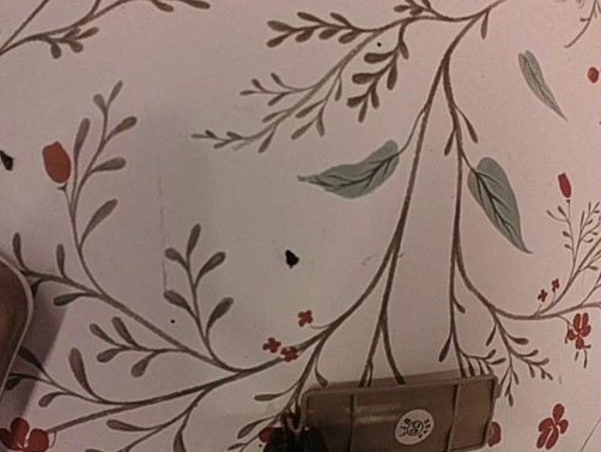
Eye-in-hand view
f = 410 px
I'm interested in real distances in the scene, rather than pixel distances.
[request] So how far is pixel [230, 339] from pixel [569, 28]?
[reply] 157 mm
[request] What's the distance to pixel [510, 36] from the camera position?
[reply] 112 mm
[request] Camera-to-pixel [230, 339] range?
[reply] 94 mm
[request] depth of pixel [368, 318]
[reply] 101 mm
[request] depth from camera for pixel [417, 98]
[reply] 104 mm
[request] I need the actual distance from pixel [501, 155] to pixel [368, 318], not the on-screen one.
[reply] 61 mm
